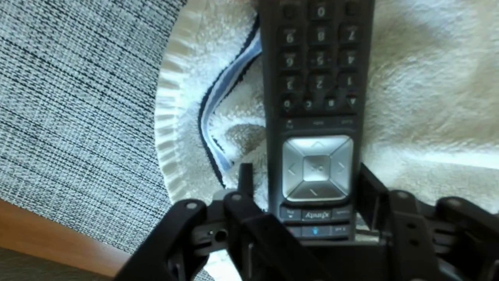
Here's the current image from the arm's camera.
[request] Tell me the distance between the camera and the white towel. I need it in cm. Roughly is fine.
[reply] 14 cm, roughly.
